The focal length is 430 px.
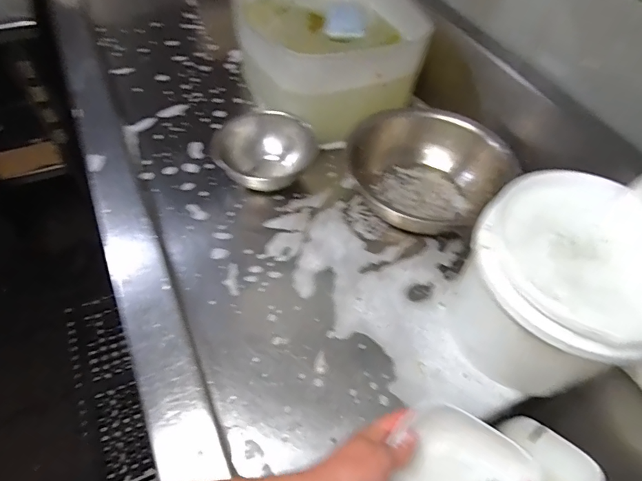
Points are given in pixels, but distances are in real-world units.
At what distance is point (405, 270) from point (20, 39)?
3.590 ft

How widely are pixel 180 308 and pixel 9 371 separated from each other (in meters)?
1.13

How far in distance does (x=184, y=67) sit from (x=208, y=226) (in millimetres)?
489

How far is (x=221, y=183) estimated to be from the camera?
2.482 ft

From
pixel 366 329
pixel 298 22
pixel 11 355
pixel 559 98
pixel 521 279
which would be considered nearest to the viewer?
pixel 521 279

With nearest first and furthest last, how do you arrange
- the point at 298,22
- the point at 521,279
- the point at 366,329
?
the point at 521,279 → the point at 366,329 → the point at 298,22

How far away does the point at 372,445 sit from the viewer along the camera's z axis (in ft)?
1.39

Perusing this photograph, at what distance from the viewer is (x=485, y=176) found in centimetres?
72.3

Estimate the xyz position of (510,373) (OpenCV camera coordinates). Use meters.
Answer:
(0.241, 0.171, 0.556)

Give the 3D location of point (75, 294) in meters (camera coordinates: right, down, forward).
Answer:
(-0.899, 0.199, 1.524)

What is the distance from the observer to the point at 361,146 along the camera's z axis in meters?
0.76

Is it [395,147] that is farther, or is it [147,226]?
[395,147]

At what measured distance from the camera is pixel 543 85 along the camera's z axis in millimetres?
746

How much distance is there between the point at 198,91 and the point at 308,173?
1.077 ft

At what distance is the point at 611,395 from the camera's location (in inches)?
25.42

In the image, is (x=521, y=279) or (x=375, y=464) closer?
(x=375, y=464)

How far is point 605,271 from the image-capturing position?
48.7 centimetres

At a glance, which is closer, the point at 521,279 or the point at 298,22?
the point at 521,279

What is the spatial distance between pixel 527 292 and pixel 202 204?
1.667 feet

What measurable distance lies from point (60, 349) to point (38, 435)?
0.27 metres

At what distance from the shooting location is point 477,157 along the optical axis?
0.73 meters

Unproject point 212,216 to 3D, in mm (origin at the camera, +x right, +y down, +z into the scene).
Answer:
(-182, -40, 711)

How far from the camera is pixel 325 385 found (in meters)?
0.55
